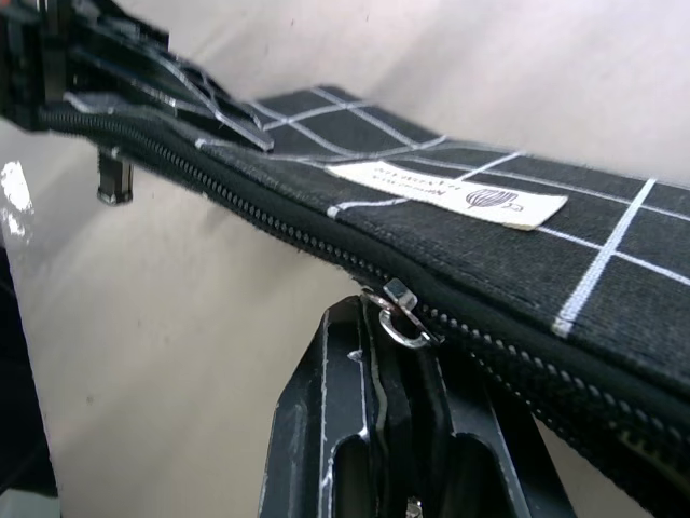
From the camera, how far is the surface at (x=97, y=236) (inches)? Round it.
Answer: It's 10 in away.
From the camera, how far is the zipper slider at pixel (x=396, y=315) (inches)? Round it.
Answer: It's 3 in away.
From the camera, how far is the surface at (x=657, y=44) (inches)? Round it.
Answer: It's 5 in away.
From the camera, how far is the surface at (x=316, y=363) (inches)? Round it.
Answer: It's 3 in away.
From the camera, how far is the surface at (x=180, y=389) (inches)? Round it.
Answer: It's 7 in away.
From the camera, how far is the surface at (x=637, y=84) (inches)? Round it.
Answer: It's 5 in away.
